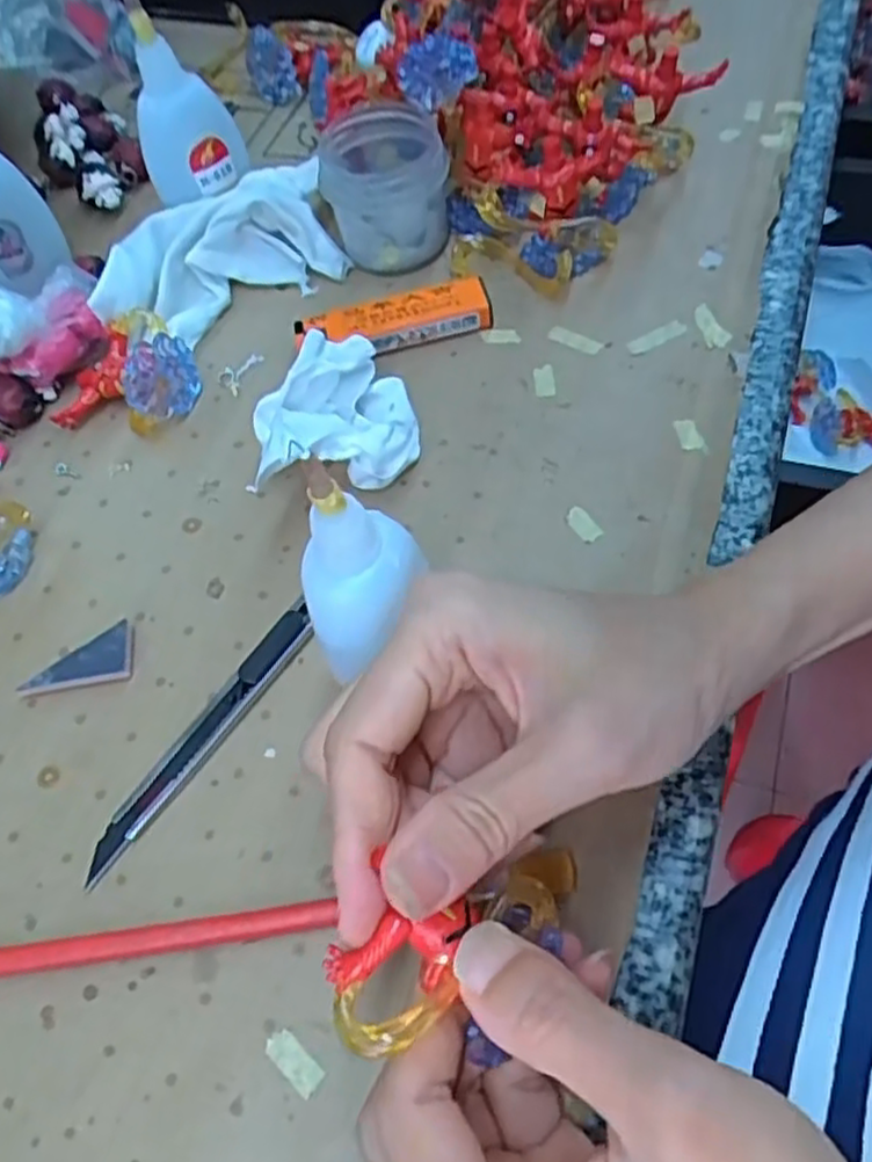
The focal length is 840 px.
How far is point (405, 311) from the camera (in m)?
0.337
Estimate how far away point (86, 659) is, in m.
0.282
